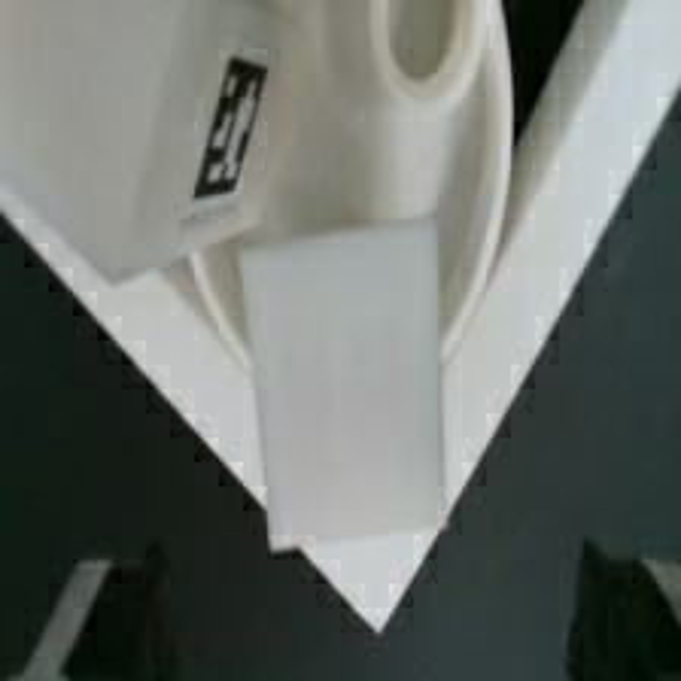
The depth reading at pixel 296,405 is 8.8 centimeters.
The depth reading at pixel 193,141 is 9.5 centimeters.
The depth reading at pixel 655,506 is 19.4 centimeters.
